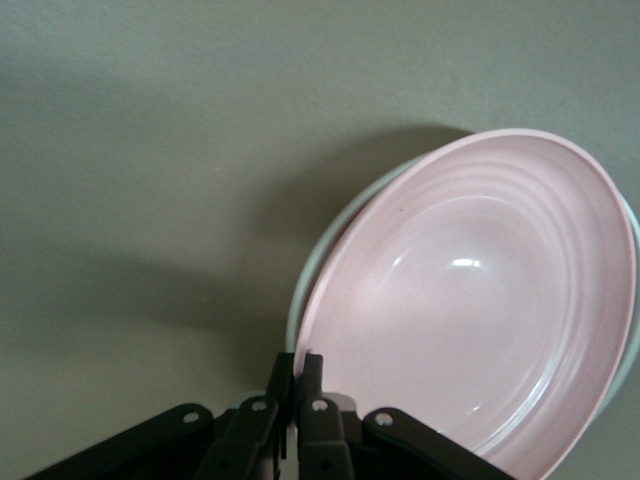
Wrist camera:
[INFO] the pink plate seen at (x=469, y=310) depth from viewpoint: 0.21 m
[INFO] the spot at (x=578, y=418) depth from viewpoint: 0.22 m
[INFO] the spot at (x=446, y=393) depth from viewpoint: 0.21 m
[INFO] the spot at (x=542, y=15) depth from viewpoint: 0.18 m
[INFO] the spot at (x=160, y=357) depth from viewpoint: 0.21 m
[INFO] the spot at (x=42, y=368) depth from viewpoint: 0.20 m
